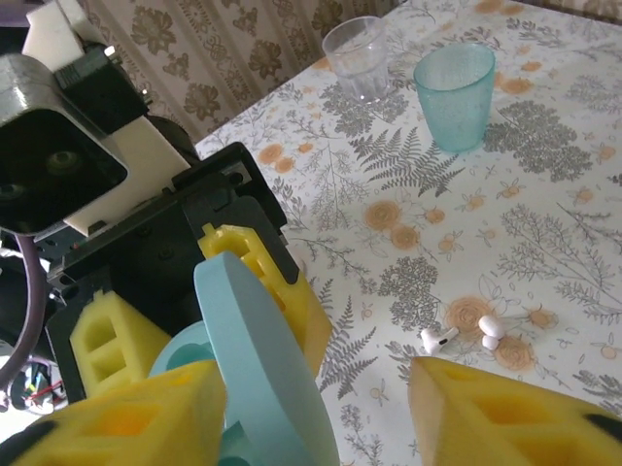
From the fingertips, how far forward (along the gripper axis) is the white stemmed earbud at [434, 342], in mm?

176 mm

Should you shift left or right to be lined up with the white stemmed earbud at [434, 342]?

right

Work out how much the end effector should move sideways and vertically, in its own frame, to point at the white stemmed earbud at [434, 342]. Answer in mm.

101 mm right / 144 mm down

